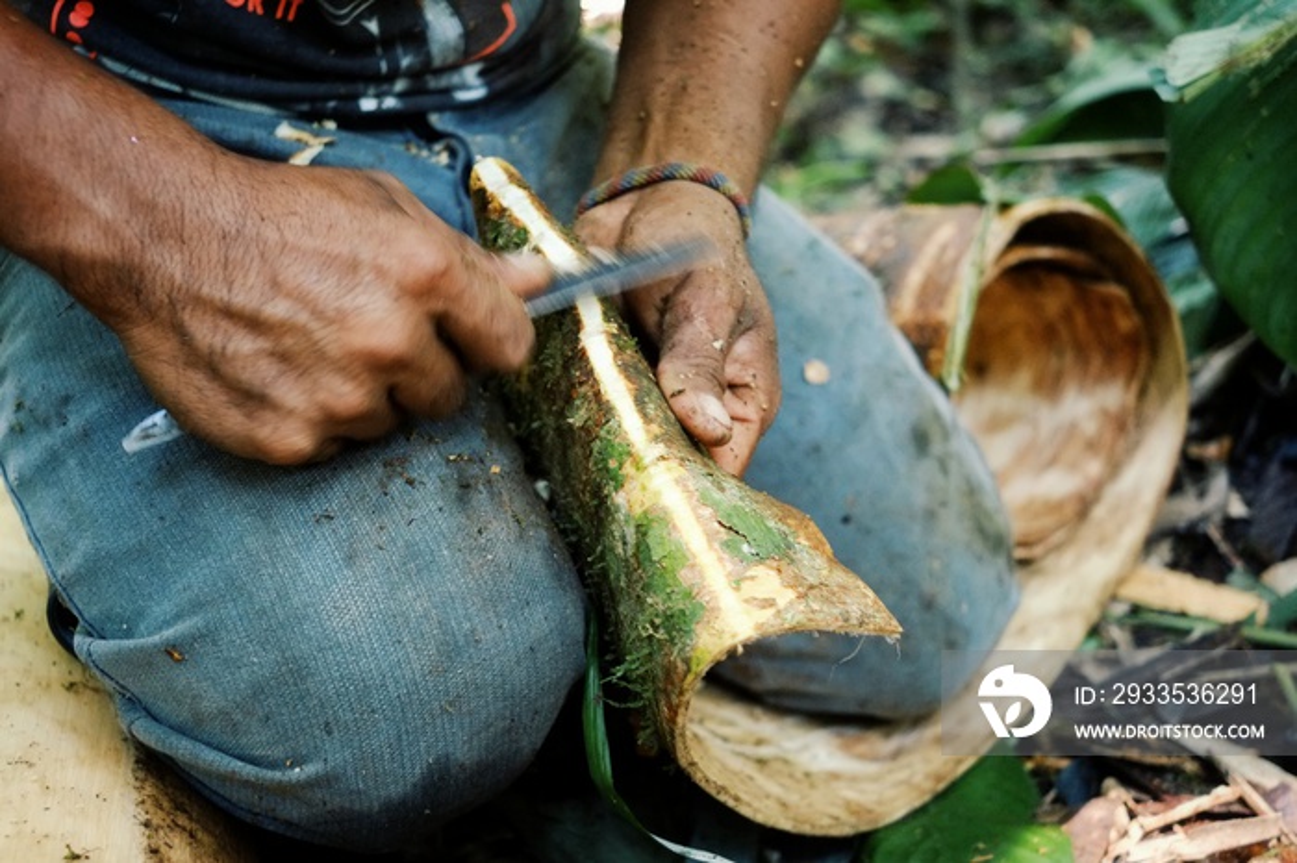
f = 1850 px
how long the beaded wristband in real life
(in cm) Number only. 6.6
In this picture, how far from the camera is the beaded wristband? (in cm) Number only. 74.4
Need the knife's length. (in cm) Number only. 22.4
